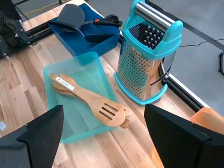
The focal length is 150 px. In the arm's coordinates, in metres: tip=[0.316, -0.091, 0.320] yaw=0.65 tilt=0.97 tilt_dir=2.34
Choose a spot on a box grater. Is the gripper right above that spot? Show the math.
Box grater: at (145, 60)
Going straight down, the gripper lands at: (120, 164)
Gap right in the image ~ 0.077 m
Gap up in the image ~ 0.177 m
Image right, in the arm's axes = (cos(yaw), sin(yaw)) = (cos(0.65), sin(0.65)) = (0.796, 0.605)
Image up, in the arm's axes = (-sin(yaw), cos(yaw)) = (-0.605, 0.796)
Move = gap right * image right + gap up * image up = 0.077 * (0.796, 0.605) + 0.177 * (-0.605, 0.796) = (-0.046, 0.187) m
Target = tip + move = (0.316, -0.091) + (-0.046, 0.187) = (0.270, 0.096) m
Distance to move = sqrt((-0.046)**2 + 0.187**2) = 0.193 m
Lined up (within 0.02 m)? 0.193 >= 0.02, so no
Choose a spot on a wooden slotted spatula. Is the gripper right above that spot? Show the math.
Wooden slotted spatula: at (103, 111)
Going straight down, the gripper lands at: (120, 164)
Gap right in the image ~ -0.029 m
Gap up in the image ~ 0.111 m
Image right, in the arm's axes = (cos(yaw), sin(yaw)) = (cos(0.65), sin(0.65)) = (0.796, 0.605)
Image up, in the arm's axes = (-sin(yaw), cos(yaw)) = (-0.605, 0.796)
Move = gap right * image right + gap up * image up = -0.029 * (0.796, 0.605) + 0.111 * (-0.605, 0.796) = (-0.090, 0.071) m
Target = tip + move = (0.316, -0.091) + (-0.090, 0.071) = (0.226, -0.020) m
Distance to move = sqrt((-0.090)**2 + 0.071**2) = 0.115 m
Lined up (within 0.02 m)? 0.115 >= 0.02, so no
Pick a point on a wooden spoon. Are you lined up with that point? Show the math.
Wooden spoon: at (66, 85)
Going straight down, the gripper lands at: (120, 164)
Gap right in the image ~ -0.144 m
Gap up in the image ~ 0.222 m
Image right, in the arm's axes = (cos(yaw), sin(yaw)) = (cos(0.65), sin(0.65)) = (0.796, 0.605)
Image up, in the arm's axes = (-sin(yaw), cos(yaw)) = (-0.605, 0.796)
Move = gap right * image right + gap up * image up = -0.144 * (0.796, 0.605) + 0.222 * (-0.605, 0.796) = (-0.249, 0.090) m
Target = tip + move = (0.316, -0.091) + (-0.249, 0.090) = (0.067, -0.001) m
Distance to move = sqrt((-0.249)**2 + 0.090**2) = 0.265 m
Lined up (within 0.02 m)? 0.265 >= 0.02, so no
